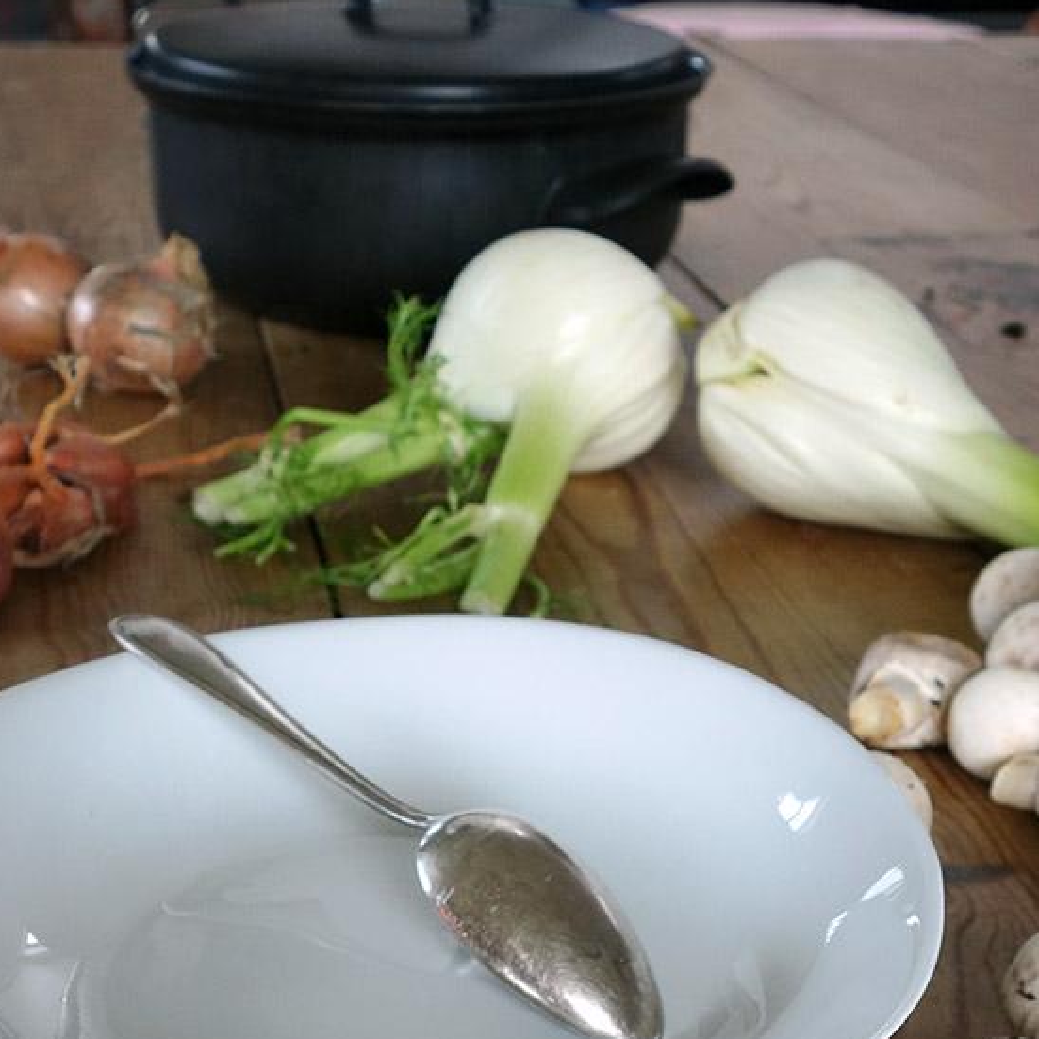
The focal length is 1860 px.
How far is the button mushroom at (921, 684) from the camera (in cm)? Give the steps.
Edges: (856, 669), (979, 668)
Actual size ≈ 4.5 cm
Apparent size = sqrt((979 - 856)^2 + (669 - 668)^2) = 123 px
Distance from the camera = focal length * actual size / apparent size = 1860 * 4.5 / 123 = 68.0 cm
